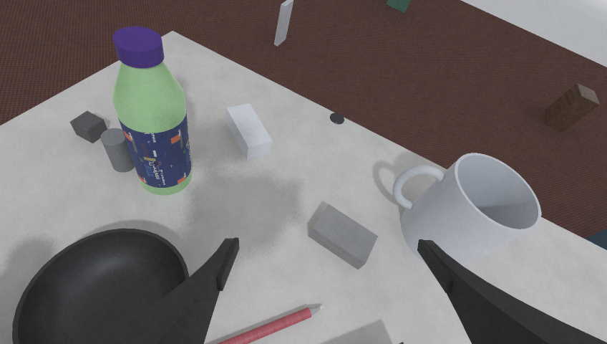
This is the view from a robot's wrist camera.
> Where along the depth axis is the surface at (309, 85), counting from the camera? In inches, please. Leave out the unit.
76.4
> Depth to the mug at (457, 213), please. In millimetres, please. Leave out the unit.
284
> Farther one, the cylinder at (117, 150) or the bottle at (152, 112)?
cylinder
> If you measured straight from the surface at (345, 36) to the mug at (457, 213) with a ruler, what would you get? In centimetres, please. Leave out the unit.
246.5
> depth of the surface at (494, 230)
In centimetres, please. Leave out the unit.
26.8
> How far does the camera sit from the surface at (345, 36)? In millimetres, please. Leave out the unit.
2450
